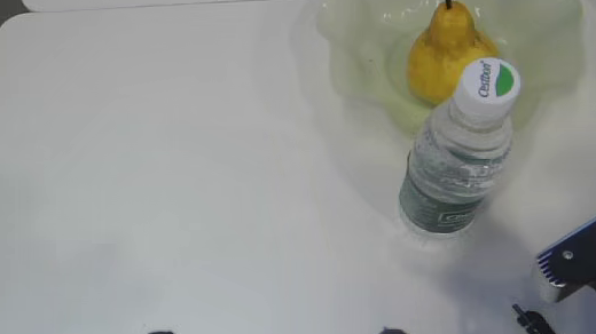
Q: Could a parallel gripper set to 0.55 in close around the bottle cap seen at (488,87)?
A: No.
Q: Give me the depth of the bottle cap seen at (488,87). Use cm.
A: 30.3 cm.
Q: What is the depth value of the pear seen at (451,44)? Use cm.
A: 44.6 cm.
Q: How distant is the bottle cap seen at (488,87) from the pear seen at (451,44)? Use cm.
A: 16.1 cm.
